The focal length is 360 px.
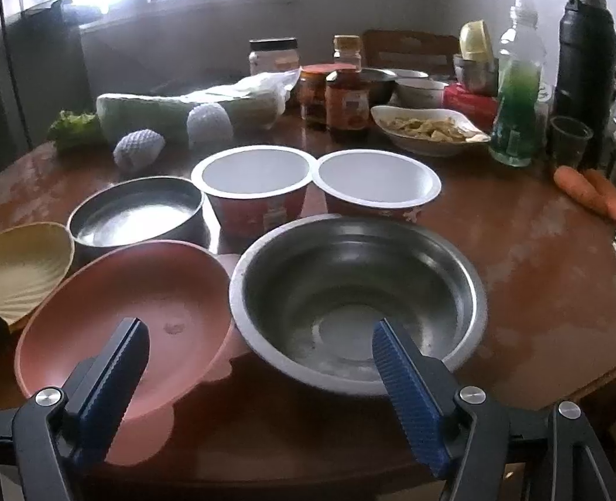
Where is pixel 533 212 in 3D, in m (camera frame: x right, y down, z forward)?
(0.255, -0.037, 0.347)

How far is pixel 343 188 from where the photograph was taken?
333 mm

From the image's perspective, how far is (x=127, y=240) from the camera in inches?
11.99

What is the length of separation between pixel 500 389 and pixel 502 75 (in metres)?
0.407

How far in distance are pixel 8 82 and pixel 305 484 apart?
112.7 centimetres

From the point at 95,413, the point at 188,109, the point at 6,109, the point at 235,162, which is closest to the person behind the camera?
the point at 95,413

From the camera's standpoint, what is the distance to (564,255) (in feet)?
0.941

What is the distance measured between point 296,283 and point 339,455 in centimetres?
11.8

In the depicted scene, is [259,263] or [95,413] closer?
[95,413]

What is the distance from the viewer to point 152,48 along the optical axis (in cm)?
121.2

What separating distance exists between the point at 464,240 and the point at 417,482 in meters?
0.219

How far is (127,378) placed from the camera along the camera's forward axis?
9.0 cm

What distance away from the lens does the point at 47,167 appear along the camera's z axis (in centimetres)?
46.7

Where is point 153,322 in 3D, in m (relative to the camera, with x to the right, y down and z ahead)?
(-0.102, 0.050, 0.224)

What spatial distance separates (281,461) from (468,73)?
585 mm

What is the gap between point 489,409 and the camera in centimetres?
7.2

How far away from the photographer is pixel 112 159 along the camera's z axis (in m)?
0.476

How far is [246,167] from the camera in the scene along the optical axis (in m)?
0.343

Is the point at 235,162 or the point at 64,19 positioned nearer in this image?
the point at 235,162

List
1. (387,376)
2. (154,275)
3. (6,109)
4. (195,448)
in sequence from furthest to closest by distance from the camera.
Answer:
(6,109) → (154,275) → (195,448) → (387,376)

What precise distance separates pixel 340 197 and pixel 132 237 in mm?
194

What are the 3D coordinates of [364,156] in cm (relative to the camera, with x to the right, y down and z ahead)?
(5.4, -8.7, 32.9)

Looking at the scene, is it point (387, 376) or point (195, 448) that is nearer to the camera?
point (387, 376)
